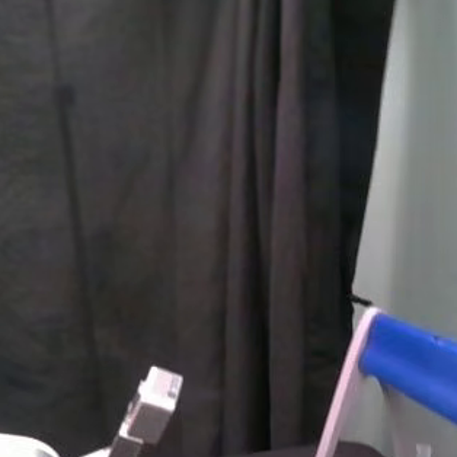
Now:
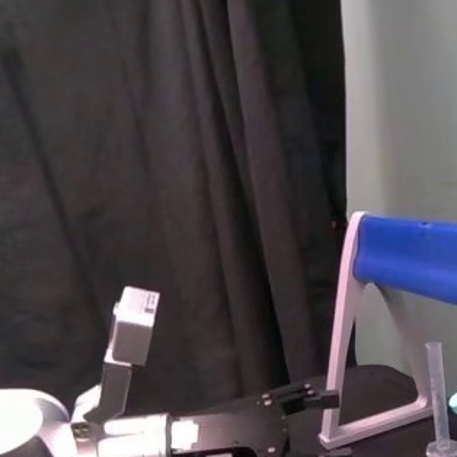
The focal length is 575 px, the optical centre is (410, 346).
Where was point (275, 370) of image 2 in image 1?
[257, 426]
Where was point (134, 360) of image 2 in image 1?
[147, 438]
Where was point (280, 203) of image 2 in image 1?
[294, 271]
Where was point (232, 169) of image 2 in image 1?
[253, 230]
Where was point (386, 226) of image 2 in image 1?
[398, 330]
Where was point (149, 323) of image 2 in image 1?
[170, 407]
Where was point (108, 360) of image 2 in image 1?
[123, 434]
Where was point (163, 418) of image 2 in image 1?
out of view
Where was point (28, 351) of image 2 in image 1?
[14, 367]
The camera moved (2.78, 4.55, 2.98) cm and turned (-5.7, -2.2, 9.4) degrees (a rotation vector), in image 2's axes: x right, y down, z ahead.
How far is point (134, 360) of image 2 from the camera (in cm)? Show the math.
Same point in image 1: (147, 438)
Lens distortion: small
With the camera's turn undone = (147, 438) rotated by (5.7, 2.2, -9.4) degrees = (190, 418)
Parallax in y = 418 - 360 = 58 px
Pixels from centre = 418 - 346 = 72 px
Depth = (focal length * move down - pixels from centre * move ahead) / parallax = (575 * 4.55 - 72 * 2.98) / 58 = (2616.25 - 214.56) / 58 = 2401.69 / 58 = 41.4 cm
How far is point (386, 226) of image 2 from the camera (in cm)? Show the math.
Same point in image 1: (398, 330)
Lens distortion: small
With the camera's turn undone = (398, 330) rotated by (5.7, 2.2, -9.4) degrees = (413, 273)
Parallax in y = 273 - 226 = 47 px
Pixels from centre = 273 - 346 = -73 px
Depth = (focal length * move down - pixels from centre * move ahead) / parallax = (575 * 4.55 - (-73) * 2.98) / 47 = (2616.25 - (-217.54)) / 47 = 2833.79 / 47 = 60.3 cm
